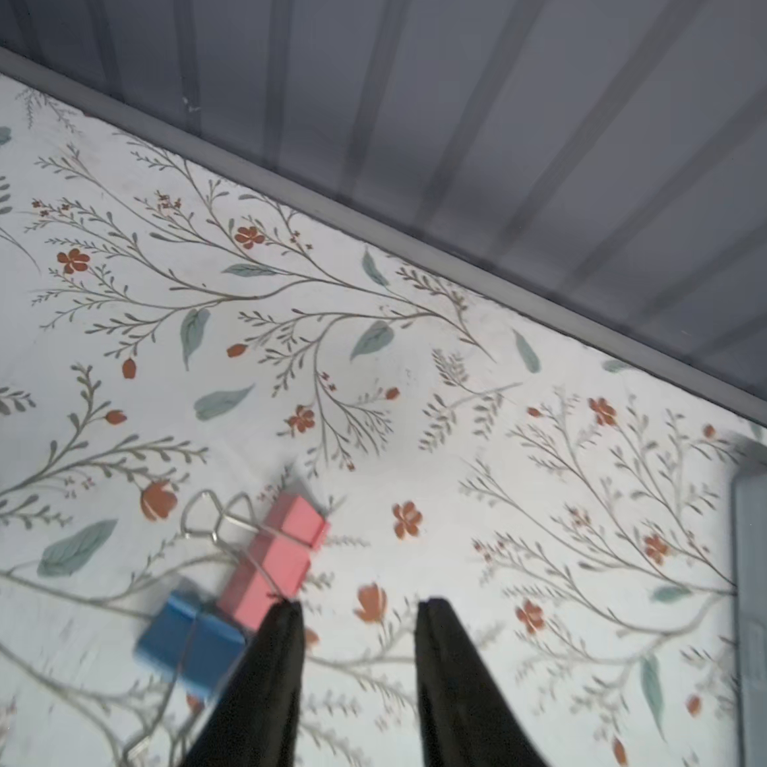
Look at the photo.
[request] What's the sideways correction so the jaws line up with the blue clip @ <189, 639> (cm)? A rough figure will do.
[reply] Roughly 6 cm to the left.
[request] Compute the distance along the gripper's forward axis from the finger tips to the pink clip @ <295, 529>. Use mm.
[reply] Looks like 82 mm.
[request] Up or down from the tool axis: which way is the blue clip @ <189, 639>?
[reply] Move the gripper down.
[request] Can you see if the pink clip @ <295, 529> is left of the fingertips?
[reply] Yep.
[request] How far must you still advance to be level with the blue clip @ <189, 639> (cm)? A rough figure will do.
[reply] Estimated 5 cm.
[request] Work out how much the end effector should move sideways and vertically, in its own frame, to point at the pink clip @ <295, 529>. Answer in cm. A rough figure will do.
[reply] Move 3 cm to the left and 6 cm down.
